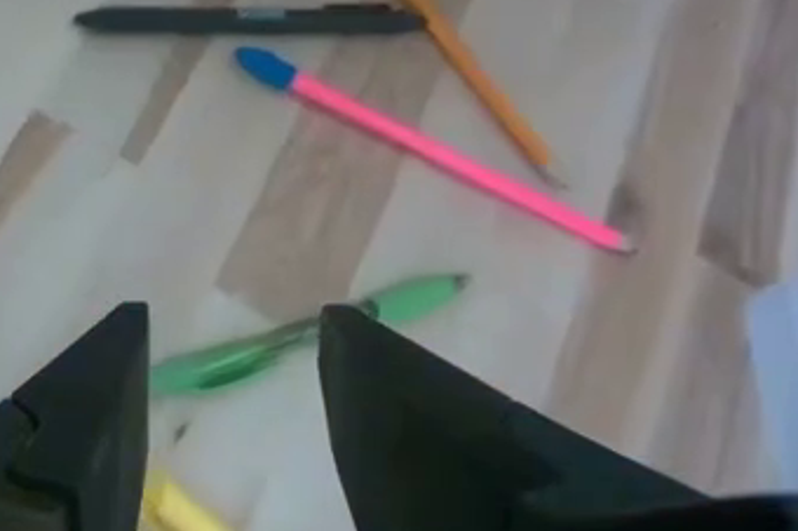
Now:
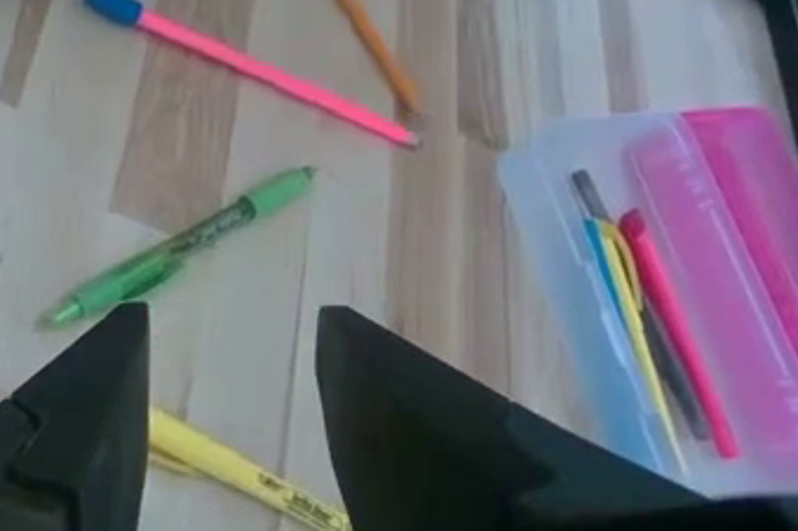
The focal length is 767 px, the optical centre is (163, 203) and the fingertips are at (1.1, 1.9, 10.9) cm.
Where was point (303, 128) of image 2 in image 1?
[476, 220]
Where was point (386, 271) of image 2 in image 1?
[548, 395]
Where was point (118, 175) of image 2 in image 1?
[233, 248]
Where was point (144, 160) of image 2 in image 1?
[266, 237]
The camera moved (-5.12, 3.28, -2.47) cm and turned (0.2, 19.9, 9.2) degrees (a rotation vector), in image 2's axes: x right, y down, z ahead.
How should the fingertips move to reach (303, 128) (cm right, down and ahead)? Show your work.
Match in image 1: (476, 220)
Lens distortion: small
Corrected for the turn = (476, 220) rotated by (-0.2, -19.9, -9.2) degrees = (194, 195)
Shift in x = 194 - 303 = -109 px
Pixels from centre = 194 - 163 = 31 px
Depth = (focal length * move right - pixels from centre * move ahead) / shift = (767 * (-5.12) - 31 * (-2.47)) / (-109) = (-3927.04 - (-76.57)) / (-109) = -3850.47 / (-109) = 35.3 cm
Right of the camera = (x - centre x) * depth / focal length = (303 - 163) * 35.3 / 767 = 6.4 cm
Down from the camera = (y - centre y) * depth / focal length = (128 - 203) * 35.3 / 767 = -3.5 cm
From the fingertips = (right, down, depth) - fingertips = (6.4, -3.5, 35.3) - (1.1, 1.9, 10.9) = (5.3, -5.4, 24.4) cm
Is that point where the fingertips would close? no
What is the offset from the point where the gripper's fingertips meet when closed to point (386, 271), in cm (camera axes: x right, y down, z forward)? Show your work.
Match in image 1: (548, 395)
Lens distortion: small
Corrected for the turn = (548, 395) rotated by (-0.2, -19.9, -9.2) degrees = (277, 340)
Shift in x = 277 - 386 = -109 px
Pixels from centre = 277 - 163 = 114 px
Depth = (focal length * move right - pixels from centre * move ahead) / shift = (767 * (-5.12) - 114 * (-2.47)) / (-109) = (-3927.04 - (-281.58)) / (-109) = -3645.46 / (-109) = 33.4 cm
Right of the camera = (x - centre x) * depth / focal length = (386 - 163) * 33.4 / 767 = 9.7 cm
Down from the camera = (y - centre y) * depth / focal length = (271 - 203) * 33.4 / 767 = 3.0 cm
From the fingertips = (right, down, depth) - fingertips = (9.7, 3.0, 33.4) - (1.1, 1.9, 10.9) = (8.6, 1.1, 22.5) cm
Is that point where the fingertips would close? no
